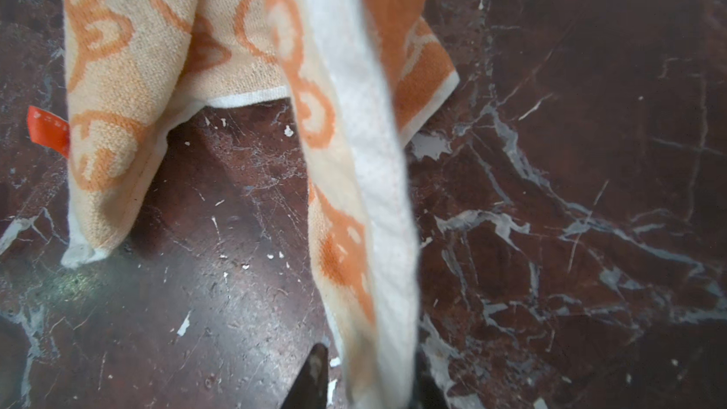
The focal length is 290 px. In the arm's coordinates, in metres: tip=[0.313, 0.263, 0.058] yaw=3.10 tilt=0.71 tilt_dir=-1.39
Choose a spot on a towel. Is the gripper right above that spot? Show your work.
Towel: at (219, 18)
Spot straight below the gripper: (375, 325)
Error right in the image ≈ -0.075 m
Error up in the image ≈ 0.143 m
Image right, in the arm's axes = (cos(yaw), sin(yaw)) = (cos(3.10), sin(3.10)) = (-0.999, 0.042)
Image up, in the arm's axes = (-sin(yaw), cos(yaw)) = (-0.042, -0.999)
Move = error right * image right + error up * image up = -0.075 * (-0.999, 0.042) + 0.143 * (-0.042, -0.999) = (0.069, -0.146) m
New position = tip + move = (0.313, 0.263) + (0.069, -0.146) = (0.382, 0.117) m
Length of the move = sqrt(0.069^2 + (-0.146)^2) = 0.161 m
Lined up (within 0.02 m)? 0.161 >= 0.02, so no
